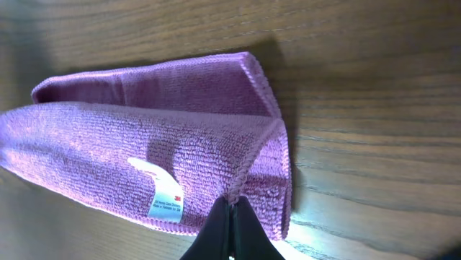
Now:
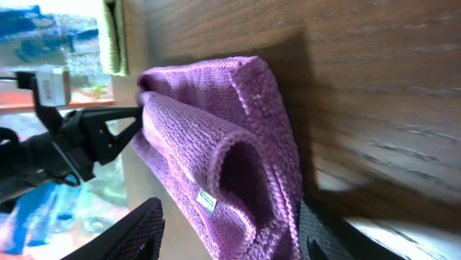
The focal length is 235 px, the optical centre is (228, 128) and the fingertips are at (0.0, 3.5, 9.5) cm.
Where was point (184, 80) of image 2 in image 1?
[142, 80]
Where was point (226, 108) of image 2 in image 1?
[205, 96]
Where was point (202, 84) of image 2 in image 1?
[175, 80]
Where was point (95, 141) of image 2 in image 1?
out of view
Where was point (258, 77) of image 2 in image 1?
[255, 65]
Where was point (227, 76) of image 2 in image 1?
[207, 69]
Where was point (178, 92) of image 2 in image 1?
[133, 94]
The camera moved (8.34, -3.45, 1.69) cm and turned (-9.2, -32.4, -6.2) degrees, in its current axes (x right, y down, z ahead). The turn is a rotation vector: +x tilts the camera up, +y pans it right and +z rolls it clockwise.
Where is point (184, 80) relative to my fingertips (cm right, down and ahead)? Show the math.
Same point in image 1: (142, 80)
Lens distortion: small
With the camera's turn undone = (142, 80) rotated by (9.2, 32.4, 6.2) degrees = (286, 39)
Shift in x = 286 - 184 = 102 px
Pixels from centre = 286 - 228 = 58 px
Depth = (focal length * move right - pixels from centre * move ahead) / shift = (235 * 8.34 - 58 * 1.69) / 102 = (1959.9 - 98.02) / 102 = 1861.88 / 102 = 18.3 cm
Right of the camera = (x - centre x) * depth / focal length = (184 - 228) * 18.3 / 235 = -3.4 cm
Down from the camera = (y - centre y) * depth / focal length = (80 - 128) * 18.3 / 235 = -3.7 cm
From the fingertips = (right, down, depth) - fingertips = (-3.4, -3.7, 18.3) - (0.0, 3.5, 9.5) = (-3.4, -7.2, 8.8) cm
Between the fingers? no
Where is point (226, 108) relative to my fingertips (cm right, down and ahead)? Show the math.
Same point in image 1: (205, 96)
Lens distortion: small
With the camera's turn undone = (205, 96) rotated by (9.2, 32.4, 6.2) degrees = (356, 54)
Shift in x = 356 - 226 = 130 px
Pixels from centre = 356 - 228 = 128 px
Depth = (focal length * move right - pixels from centre * move ahead) / shift = (235 * 8.34 - 128 * 1.69) / 130 = (1959.9 - 216.32) / 130 = 1743.58 / 130 = 13.4 cm
Right of the camera = (x - centre x) * depth / focal length = (226 - 228) * 13.4 / 235 = -0.1 cm
Down from the camera = (y - centre y) * depth / focal length = (108 - 128) * 13.4 / 235 = -1.1 cm
From the fingertips = (right, down, depth) - fingertips = (-0.1, -1.1, 13.4) - (0.0, 3.5, 9.5) = (-0.1, -4.6, 3.9) cm
Between the fingers? no
